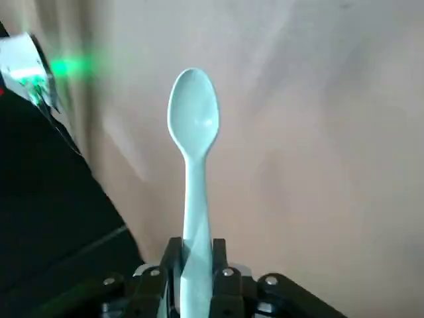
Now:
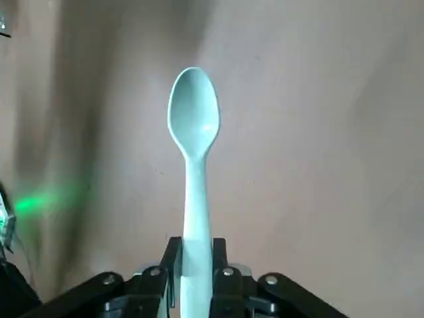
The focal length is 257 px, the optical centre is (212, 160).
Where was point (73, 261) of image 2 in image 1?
[94, 119]
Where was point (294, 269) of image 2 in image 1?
[272, 120]
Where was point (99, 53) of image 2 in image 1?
out of view
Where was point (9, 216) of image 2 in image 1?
[48, 75]
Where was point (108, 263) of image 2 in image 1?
[115, 120]
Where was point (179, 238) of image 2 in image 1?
on the gripper
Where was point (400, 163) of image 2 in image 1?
out of view
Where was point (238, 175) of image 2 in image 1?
out of view
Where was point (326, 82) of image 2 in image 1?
out of view
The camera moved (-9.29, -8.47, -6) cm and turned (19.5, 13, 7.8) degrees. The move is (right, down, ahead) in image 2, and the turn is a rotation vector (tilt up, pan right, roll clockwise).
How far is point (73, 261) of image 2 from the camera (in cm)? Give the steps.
In image 1: (94, 119)
Lens distortion: small
Without the rotation = (94, 119) rotated by (-19.5, -13, -7.8) degrees = (12, 232)
Disparity in x = 12 − 73 = -61 px
Pixels from centre = 12 − 212 = -200 px
Depth = (focal length × move right − pixels from centre × move ahead) / disparity = (257 × (-9.29) − (-200) × (-6)) / (-61) = (-2387.53 − 1200) / (-61) = -3587.53 / (-61) = 58.8 cm
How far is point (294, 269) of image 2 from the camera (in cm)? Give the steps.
In image 1: (272, 120)
Lens distortion: small
Without the rotation = (272, 120) rotated by (-19.5, -13, -7.8) degrees = (212, 205)
Disparity in x = 212 − 294 = -82 px
Pixels from centre = 212 − 212 = 0 px
Depth = (focal length × move right − pixels from centre × move ahead) / disparity = (257 × (-9.29) − 0 × (-6)) / (-82) = (-2387.53 − 0) / (-82) = -2387.53 / (-82) = 29.1 cm
